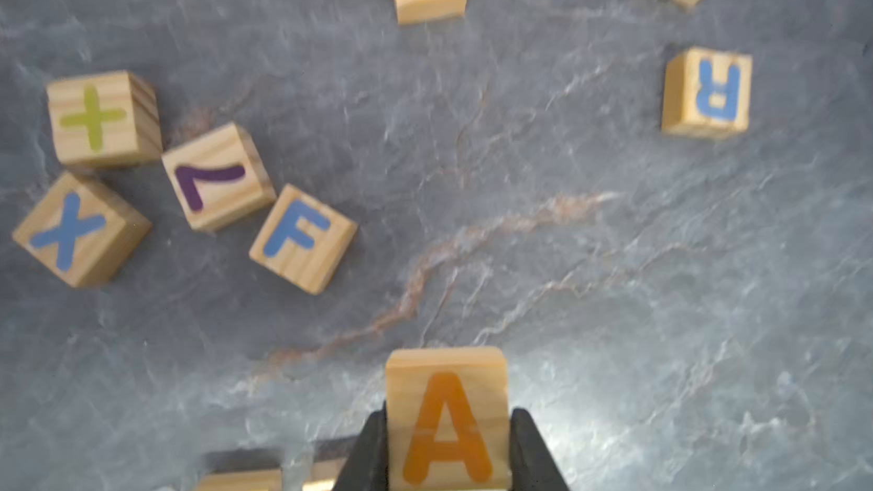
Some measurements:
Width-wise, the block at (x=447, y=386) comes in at 2.9 cm.
